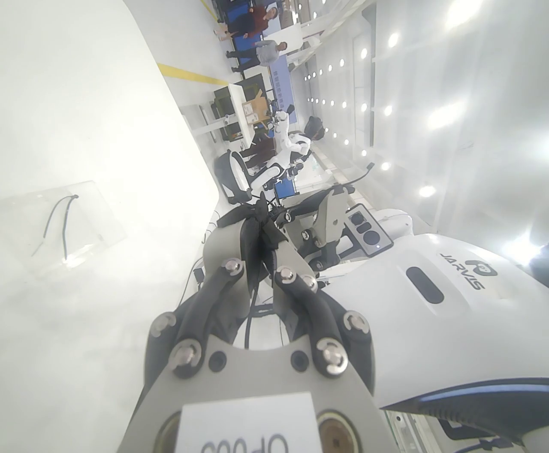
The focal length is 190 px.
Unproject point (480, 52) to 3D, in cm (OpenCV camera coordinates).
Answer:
(324.8, -258.4, 286.3)

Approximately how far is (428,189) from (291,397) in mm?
5486

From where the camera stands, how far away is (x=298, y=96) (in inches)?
241.11

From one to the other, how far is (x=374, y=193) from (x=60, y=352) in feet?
20.477

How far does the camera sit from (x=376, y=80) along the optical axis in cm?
465.3

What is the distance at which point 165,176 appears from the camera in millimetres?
495

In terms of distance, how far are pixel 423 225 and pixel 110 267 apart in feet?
18.701

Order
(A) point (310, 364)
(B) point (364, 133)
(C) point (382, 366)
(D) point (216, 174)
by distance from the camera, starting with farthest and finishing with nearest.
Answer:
(B) point (364, 133) > (D) point (216, 174) > (C) point (382, 366) > (A) point (310, 364)

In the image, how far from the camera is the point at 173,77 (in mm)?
1956

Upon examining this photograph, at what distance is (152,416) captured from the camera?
5.0cm

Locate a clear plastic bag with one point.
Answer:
(26, 239)

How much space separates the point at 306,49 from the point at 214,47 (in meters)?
3.531

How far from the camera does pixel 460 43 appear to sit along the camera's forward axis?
305.0 cm

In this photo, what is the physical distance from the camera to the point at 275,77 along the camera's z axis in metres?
5.335

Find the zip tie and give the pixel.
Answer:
(257,210)

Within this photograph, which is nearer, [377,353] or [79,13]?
[377,353]

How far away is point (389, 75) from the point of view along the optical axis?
14.143ft

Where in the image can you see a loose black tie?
(65,221)

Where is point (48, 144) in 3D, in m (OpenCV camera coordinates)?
(-0.298, -0.111, 0.264)

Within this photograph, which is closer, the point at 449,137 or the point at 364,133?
the point at 449,137
